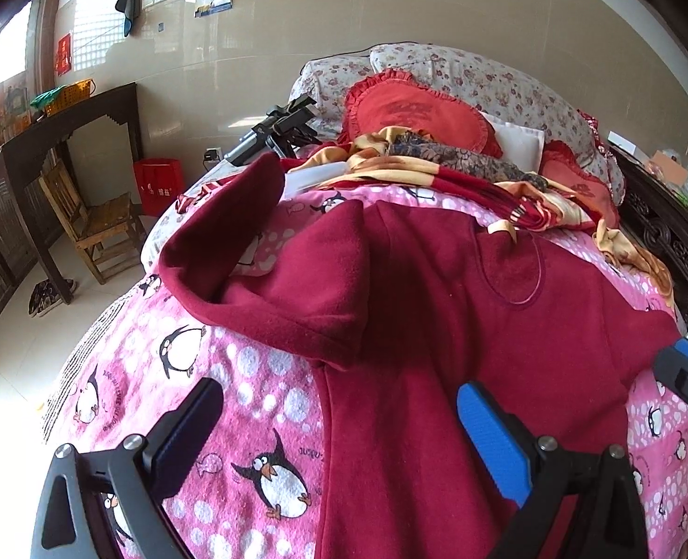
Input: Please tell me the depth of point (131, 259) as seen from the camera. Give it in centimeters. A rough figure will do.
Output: Approximately 103 cm.
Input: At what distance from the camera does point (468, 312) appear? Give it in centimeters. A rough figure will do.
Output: Approximately 24 cm.
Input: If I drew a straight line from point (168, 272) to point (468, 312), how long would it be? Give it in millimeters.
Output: Approximately 247 mm.
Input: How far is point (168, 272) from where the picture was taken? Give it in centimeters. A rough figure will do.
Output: Approximately 17 cm.
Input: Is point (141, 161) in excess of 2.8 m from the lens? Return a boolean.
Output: False
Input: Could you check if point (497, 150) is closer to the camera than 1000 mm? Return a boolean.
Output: True
